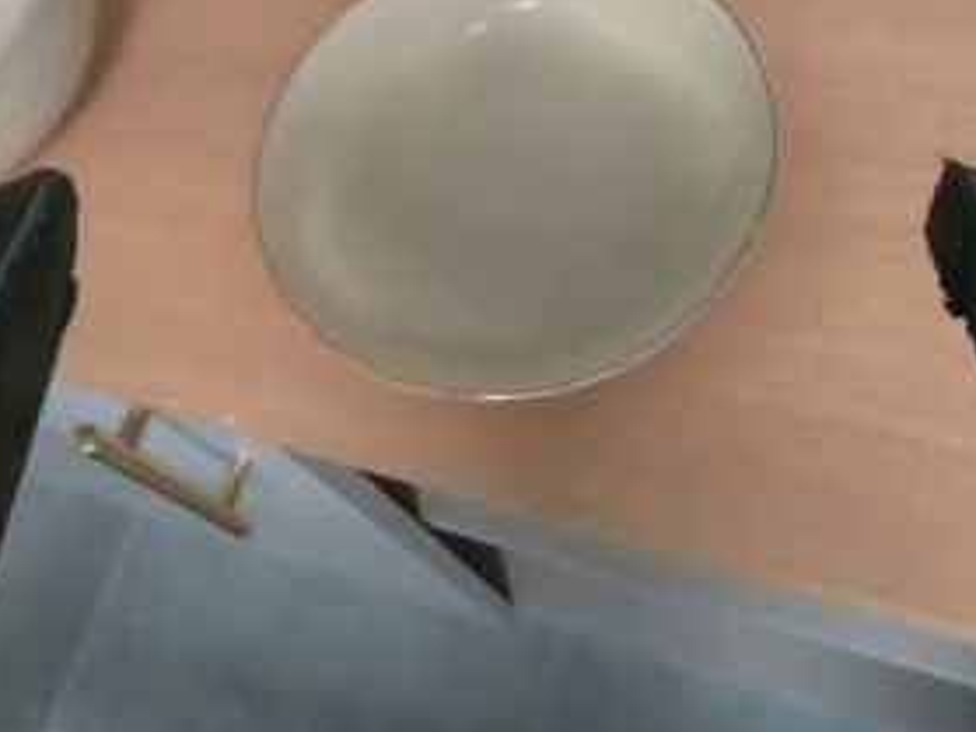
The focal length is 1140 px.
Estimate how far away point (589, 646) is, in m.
0.952
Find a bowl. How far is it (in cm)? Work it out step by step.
Pixel: (519, 141)
Endpoints: (260, 168), (774, 168)
Size in pixels = 774 - 260 = 514 px
Physical size ≈ 14.2 cm
Distance from the camera = focal length × physical size / size in pixels = 1140 × 14.2 / 514 = 31.5 cm
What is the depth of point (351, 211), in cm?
32.1
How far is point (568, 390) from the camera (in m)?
0.275
